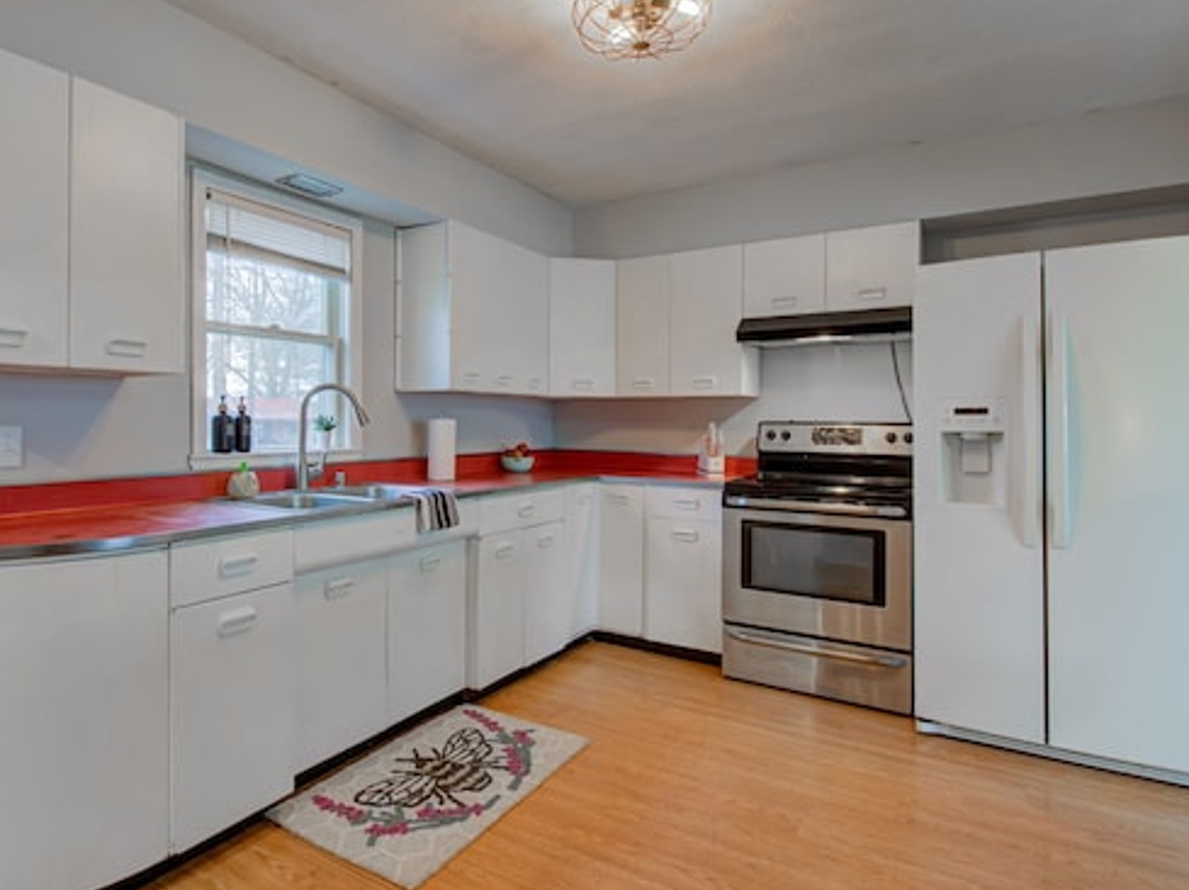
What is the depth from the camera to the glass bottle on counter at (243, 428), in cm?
270.6
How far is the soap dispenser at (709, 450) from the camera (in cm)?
390.0
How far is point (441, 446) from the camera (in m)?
3.52
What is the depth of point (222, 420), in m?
2.65
